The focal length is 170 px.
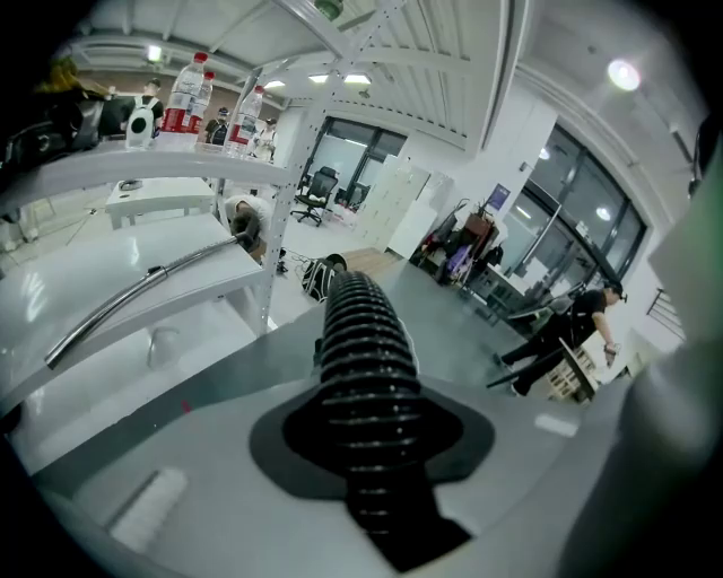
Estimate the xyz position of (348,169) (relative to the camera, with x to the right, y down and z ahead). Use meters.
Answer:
(-0.467, -3.020, 3.773)

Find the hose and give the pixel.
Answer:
(362,339)

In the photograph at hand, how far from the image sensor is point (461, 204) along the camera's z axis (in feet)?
8.66

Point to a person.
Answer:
(572, 327)

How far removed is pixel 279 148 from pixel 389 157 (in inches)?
140.21

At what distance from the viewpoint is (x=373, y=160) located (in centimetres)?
354.3

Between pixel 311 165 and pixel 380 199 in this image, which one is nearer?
pixel 380 199

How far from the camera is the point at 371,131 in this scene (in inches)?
129.39

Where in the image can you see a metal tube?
(124, 298)

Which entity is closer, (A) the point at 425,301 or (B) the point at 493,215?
(A) the point at 425,301

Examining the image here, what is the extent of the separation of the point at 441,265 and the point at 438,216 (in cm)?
101.1

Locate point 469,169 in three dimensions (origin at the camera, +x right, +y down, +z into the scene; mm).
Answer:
(1928, -2253, 2529)

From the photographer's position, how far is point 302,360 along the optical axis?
756 mm

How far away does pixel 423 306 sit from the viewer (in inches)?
73.88

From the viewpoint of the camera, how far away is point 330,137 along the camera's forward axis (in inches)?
144.06

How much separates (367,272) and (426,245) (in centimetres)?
154.9

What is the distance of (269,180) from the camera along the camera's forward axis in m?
0.38

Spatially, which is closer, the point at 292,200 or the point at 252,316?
the point at 292,200

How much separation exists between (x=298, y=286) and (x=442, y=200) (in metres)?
2.86

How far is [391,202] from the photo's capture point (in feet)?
9.86
